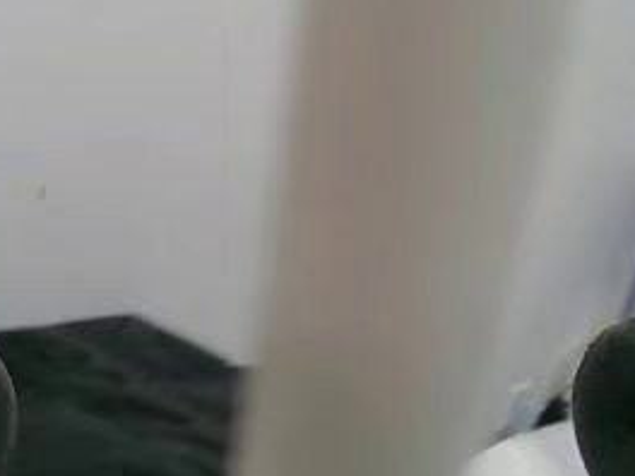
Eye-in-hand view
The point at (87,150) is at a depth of 77.1 centimetres.
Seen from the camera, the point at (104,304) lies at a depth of 82.0 centimetres.
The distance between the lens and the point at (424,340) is 10.9 centimetres.
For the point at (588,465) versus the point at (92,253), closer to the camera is the point at (588,465).
